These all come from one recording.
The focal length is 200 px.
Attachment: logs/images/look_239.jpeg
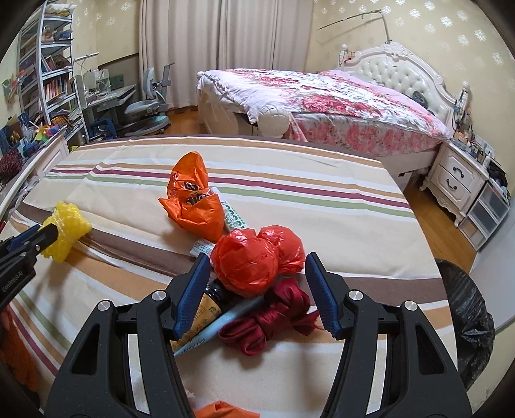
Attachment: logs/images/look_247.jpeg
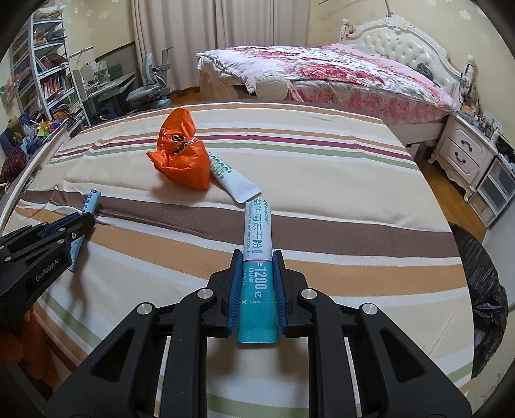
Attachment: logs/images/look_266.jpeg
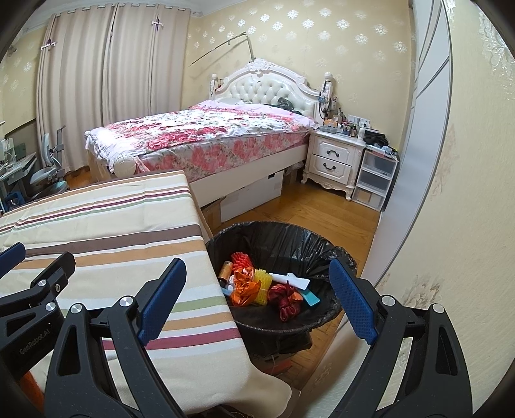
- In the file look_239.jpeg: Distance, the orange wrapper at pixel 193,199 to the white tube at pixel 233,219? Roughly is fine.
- It comes to 4cm.
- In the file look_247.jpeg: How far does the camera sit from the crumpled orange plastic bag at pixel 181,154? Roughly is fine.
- The camera is 16cm from the crumpled orange plastic bag at pixel 181,154.
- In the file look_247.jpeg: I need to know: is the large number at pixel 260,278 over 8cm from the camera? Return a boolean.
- True
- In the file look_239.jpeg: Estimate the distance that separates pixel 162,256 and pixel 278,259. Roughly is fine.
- They're about 11cm apart.
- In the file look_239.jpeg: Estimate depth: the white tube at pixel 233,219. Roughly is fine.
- I'd say 19cm.
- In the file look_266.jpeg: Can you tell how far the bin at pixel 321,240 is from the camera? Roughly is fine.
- That's 40cm.
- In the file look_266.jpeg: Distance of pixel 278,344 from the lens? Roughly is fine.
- It's 27cm away.
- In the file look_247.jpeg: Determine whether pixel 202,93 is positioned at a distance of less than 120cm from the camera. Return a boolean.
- False
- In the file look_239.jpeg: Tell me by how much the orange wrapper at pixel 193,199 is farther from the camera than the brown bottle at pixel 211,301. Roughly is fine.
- The orange wrapper at pixel 193,199 sits 5cm further back.
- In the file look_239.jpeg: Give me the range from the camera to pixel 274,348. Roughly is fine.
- I'd say 11cm.
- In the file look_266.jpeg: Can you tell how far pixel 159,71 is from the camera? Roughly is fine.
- 226cm.
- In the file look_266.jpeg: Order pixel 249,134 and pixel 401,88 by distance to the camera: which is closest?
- I'd say pixel 249,134.
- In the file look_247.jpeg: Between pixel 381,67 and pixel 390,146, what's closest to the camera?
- Pixel 390,146 is closer to the camera.
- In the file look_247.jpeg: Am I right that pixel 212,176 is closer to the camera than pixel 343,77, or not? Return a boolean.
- True
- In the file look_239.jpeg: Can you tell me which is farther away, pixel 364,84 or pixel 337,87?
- Pixel 364,84 is the more distant one.
